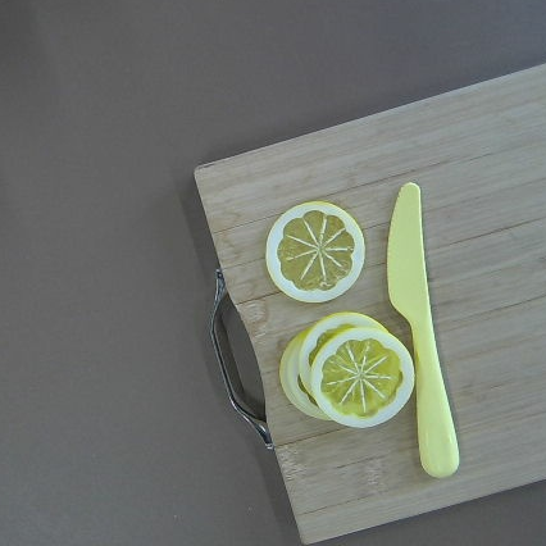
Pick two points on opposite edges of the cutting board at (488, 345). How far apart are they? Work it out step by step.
Real size ≈ 23.3 cm
Endpoints: (418, 103), (528, 481)
Size in pixels = sqrt((528 - 418)^2 + (481 - 103)^2) = 394 px
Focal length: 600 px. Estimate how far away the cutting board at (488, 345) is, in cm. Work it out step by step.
Distance from the camera = focal length * real size / size in pixels = 600 * 23.3 / 394 = 35.5 cm
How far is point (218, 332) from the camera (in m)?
0.367
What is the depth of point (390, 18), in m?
0.356
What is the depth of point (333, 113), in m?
0.359
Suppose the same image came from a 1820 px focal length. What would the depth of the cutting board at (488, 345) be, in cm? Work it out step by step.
Distance from the camera = focal length * real size / size in pixels = 1820 * 23.3 / 394 = 107.6 cm
